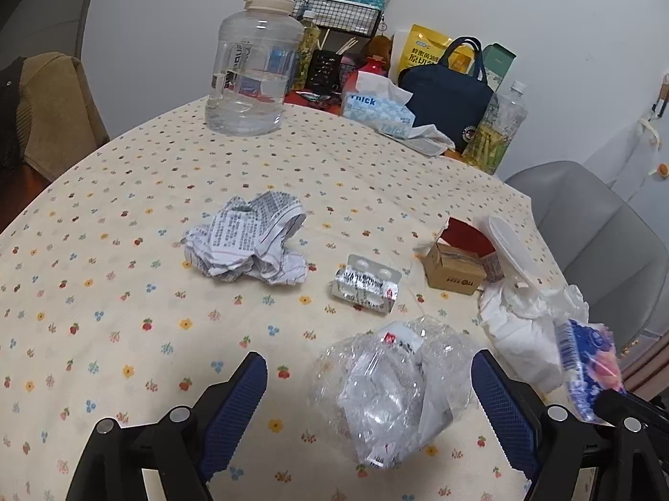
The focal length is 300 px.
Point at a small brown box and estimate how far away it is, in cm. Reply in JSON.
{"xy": [451, 268], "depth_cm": 23.2}
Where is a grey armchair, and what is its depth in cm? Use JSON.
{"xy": [603, 247], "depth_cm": 51.2}
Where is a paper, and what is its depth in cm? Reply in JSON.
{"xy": [243, 238], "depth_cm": 16.5}
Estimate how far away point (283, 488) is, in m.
0.108
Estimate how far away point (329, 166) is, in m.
0.346
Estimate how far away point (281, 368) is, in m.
0.154
